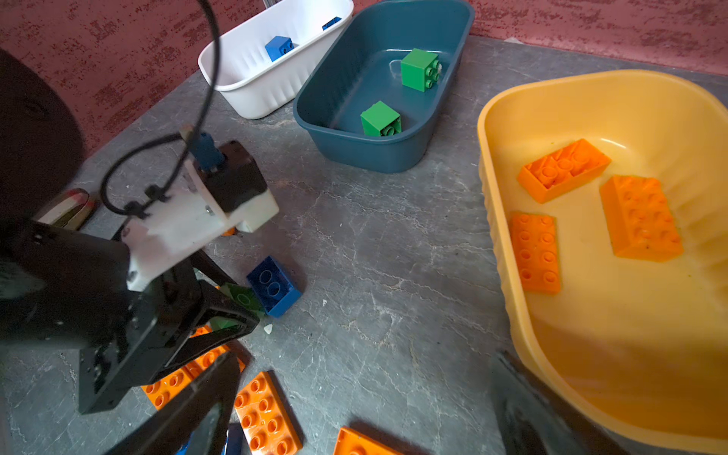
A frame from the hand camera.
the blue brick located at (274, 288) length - 52 millimeters.
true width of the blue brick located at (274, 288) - 35 millimeters.
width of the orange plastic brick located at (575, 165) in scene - 38 millimeters.
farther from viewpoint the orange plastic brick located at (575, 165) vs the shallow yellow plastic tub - The orange plastic brick.
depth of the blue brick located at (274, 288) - 249 millimeters.
